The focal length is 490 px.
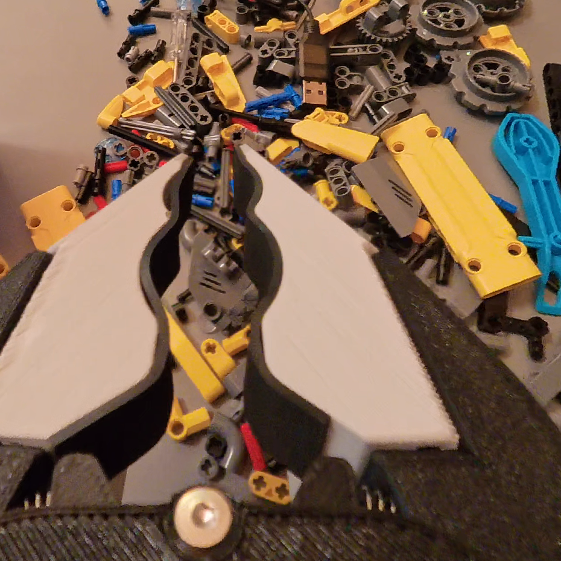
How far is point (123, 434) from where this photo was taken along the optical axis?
70 mm

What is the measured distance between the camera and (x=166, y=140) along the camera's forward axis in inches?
8.91

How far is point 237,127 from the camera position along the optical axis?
9.03 inches

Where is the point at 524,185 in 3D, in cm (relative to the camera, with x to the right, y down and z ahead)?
(10.5, -4.5, 22.8)

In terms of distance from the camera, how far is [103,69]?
0.243m

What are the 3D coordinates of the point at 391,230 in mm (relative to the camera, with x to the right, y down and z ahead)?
(46, -25, 219)

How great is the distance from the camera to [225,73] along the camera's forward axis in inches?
9.46

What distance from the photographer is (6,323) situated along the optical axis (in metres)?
0.076

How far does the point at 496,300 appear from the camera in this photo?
212 mm

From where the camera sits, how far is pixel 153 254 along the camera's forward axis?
93 mm

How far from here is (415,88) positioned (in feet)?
0.840

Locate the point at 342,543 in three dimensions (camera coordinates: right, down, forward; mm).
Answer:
(6, 26, 56)
